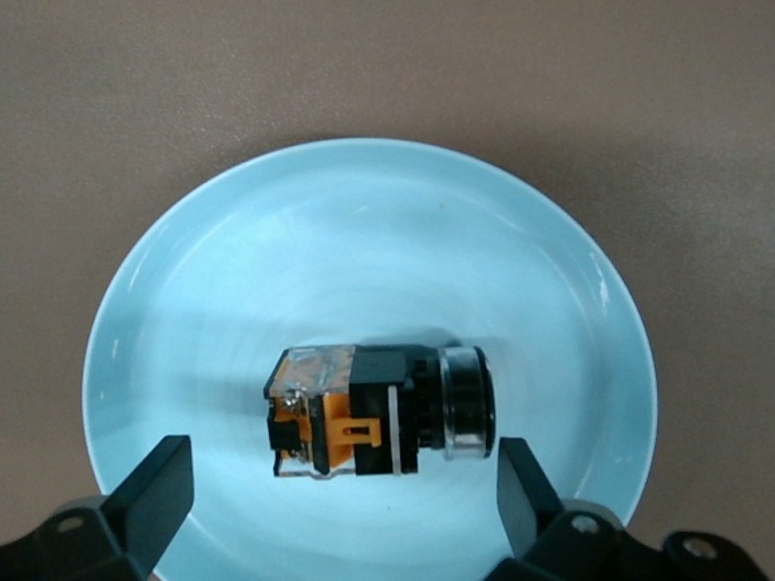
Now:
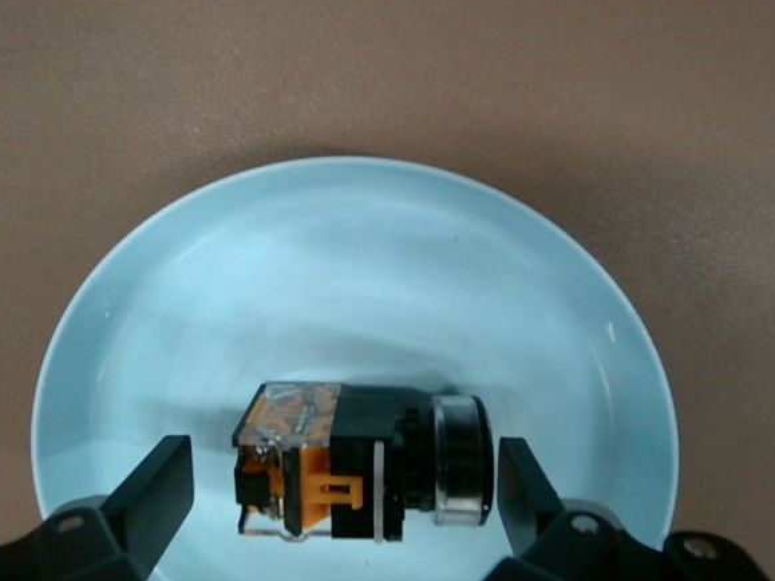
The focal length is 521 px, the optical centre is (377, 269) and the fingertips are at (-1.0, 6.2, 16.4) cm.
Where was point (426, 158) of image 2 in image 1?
[409, 136]
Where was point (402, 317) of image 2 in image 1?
[405, 282]
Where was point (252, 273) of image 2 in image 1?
[264, 252]
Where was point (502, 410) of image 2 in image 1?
[499, 357]
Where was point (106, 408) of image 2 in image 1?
[143, 387]
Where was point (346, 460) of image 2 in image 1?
[364, 405]
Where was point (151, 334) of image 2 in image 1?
[178, 315]
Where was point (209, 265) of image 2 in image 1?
[225, 248]
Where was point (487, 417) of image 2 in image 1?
[487, 361]
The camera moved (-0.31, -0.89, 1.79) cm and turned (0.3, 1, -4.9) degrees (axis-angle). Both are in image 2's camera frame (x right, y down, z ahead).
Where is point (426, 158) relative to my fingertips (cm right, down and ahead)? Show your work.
In image 1: (409, 136)
Lens distortion: small
Corrected for the turn = (409, 136) rotated by (-0.3, -1, 4.9) degrees = (411, 142)
Shift in y = 142 − 158 = -16 px
Pixels from centre = 142 − 269 = -127 px
Depth = (focal length × move down − pixels from centre × move ahead) ÷ shift = (521 × (-0.89) − (-127) × 1.79) ÷ (-16) = (-463.69 − (-227.33)) ÷ (-16) = -236.36 ÷ (-16) = 14.8 cm
Right of the camera = (x − centre x) × depth ÷ focal length = (426 − 377) × 14.8 ÷ 521 = 1.4 cm
Down from the camera = (y − centre y) × depth ÷ focal length = (158 − 269) × 14.8 ÷ 521 = -3.2 cm
From the fingertips = (right, down, depth) − fingertips = (1.4, -3.2, 14.8) − (-1.0, 6.2, 16.4) = (2.4, -9.4, -1.6) cm
Would closing now pinch that exact spot? no
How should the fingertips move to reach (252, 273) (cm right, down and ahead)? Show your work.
In image 1: (264, 252)
Lens distortion: small
Corrected for the turn = (264, 252) rotated by (-0.3, -1, 4.9) degrees = (256, 245)
Shift in y = 245 − 273 = -28 px
Pixels from centre = 245 − 269 = -24 px
Depth = (focal length × move down − pixels from centre × move ahead) ÷ shift = (521 × (-0.89) − (-24) × 1.79) ÷ (-28) = (-463.69 − (-42.96)) ÷ (-28) = -420.73 ÷ (-28) = 15.0 cm
Right of the camera = (x − centre x) × depth ÷ focal length = (252 − 377) × 15.0 ÷ 521 = -3.6 cm
Down from the camera = (y − centre y) × depth ÷ focal length = (273 − 269) × 15.0 ÷ 521 = 0.1 cm
From the fingertips = (right, down, depth) − fingertips = (-3.6, 0.1, 15.0) − (-1.0, 6.2, 16.4) = (-2.6, -6.1, -1.4) cm
Would closing now pinch that exact spot? no
